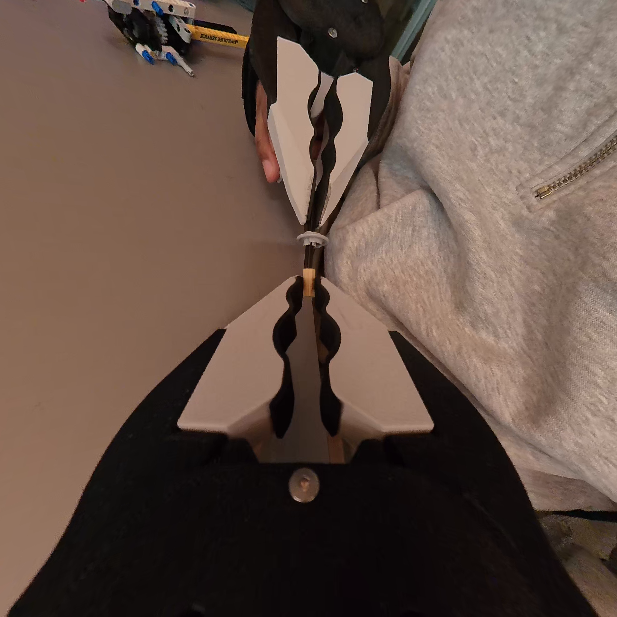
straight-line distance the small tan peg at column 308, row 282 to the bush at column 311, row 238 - 2.5 centimeters.
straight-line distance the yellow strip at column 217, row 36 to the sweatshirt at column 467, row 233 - 34.1 centimeters.
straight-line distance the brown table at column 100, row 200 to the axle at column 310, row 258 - 14.0 centimeters.
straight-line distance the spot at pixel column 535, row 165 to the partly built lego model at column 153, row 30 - 33.9 centimeters.
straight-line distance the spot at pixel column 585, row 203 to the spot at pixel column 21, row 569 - 28.0 centimeters.
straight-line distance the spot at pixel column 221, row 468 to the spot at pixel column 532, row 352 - 16.8 centimeters.
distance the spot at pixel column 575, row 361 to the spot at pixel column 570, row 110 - 13.0 centimeters.
